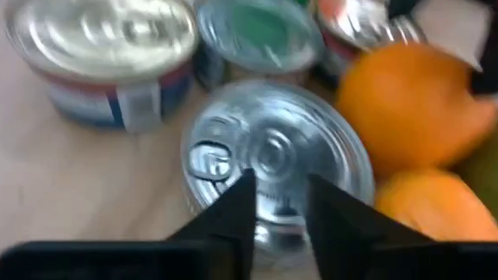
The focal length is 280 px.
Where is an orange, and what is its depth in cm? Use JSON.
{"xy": [417, 117], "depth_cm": 12.3}
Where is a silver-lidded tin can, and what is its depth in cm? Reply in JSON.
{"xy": [103, 34], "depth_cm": 12.6}
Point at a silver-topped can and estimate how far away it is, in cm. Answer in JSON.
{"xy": [262, 40], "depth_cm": 16.4}
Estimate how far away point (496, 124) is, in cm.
13.9
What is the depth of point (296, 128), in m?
0.133
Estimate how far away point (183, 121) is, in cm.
15.7
